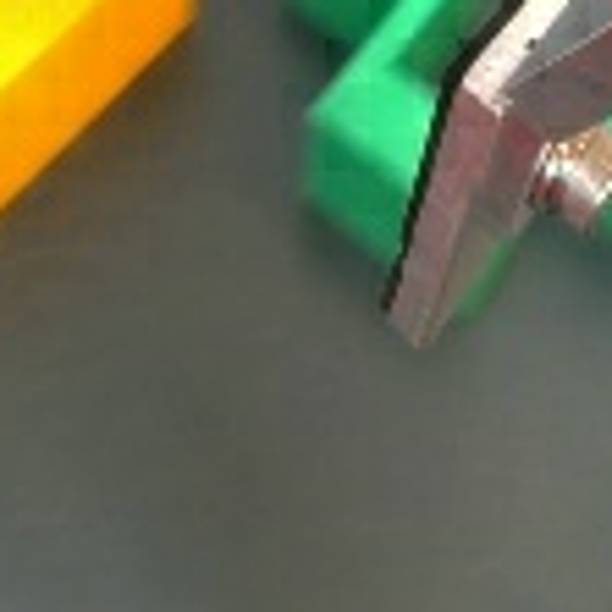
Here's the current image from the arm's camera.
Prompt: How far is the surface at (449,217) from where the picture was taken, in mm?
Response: approx. 127 mm

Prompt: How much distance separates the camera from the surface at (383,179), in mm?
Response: approx. 262 mm

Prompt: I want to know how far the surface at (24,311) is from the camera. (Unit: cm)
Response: approx. 25.8 cm

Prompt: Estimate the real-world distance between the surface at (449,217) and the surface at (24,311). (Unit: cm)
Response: approx. 16.9 cm

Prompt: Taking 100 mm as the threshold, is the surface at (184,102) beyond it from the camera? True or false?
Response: true

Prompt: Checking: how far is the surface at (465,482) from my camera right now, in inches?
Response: approx. 9.8 in

